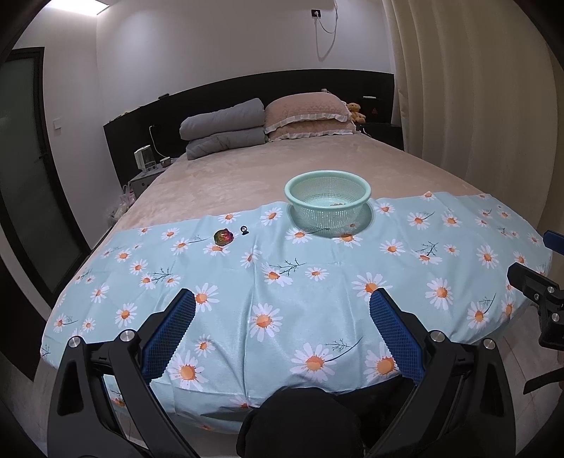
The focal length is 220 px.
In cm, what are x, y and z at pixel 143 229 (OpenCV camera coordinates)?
(-45.4, 0.0, 61.6)

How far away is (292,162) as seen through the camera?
95.4cm

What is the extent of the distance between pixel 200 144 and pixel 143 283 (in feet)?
4.193

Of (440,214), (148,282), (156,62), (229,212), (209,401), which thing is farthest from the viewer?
(156,62)

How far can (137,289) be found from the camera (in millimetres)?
380

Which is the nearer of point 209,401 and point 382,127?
point 209,401

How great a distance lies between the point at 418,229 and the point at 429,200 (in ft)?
0.515

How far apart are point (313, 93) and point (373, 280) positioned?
65.46 inches

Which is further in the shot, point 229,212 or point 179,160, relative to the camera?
point 179,160

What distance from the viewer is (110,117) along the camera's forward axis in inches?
59.67

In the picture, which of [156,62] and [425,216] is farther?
[156,62]

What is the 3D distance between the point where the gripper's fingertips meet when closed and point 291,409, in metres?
0.176

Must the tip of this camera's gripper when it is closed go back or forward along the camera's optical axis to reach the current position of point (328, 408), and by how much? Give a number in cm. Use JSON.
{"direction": "forward", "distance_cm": 4.9}

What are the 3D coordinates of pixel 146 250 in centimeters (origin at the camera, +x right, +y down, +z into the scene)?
(-36.3, 5.8, 50.6)

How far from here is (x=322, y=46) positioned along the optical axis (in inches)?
57.65

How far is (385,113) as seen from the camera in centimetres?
175.9

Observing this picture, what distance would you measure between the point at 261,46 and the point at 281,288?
2061mm

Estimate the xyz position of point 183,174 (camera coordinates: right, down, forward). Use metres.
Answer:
(-0.543, -0.305, 1.100)

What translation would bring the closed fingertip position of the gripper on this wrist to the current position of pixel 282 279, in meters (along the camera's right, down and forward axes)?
(0.003, 0.053, 0.242)

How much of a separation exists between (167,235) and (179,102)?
166.4cm

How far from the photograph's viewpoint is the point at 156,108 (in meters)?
1.561

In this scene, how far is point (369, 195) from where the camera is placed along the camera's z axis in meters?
0.452

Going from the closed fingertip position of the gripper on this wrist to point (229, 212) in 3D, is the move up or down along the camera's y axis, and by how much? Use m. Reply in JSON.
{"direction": "up", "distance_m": 0.083}

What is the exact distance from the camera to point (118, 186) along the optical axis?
187.5 cm

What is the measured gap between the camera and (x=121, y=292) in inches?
14.59

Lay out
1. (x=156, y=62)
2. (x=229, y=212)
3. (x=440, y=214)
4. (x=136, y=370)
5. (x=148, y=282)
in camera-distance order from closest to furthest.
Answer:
(x=136, y=370), (x=148, y=282), (x=440, y=214), (x=229, y=212), (x=156, y=62)

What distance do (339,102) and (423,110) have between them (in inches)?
27.00
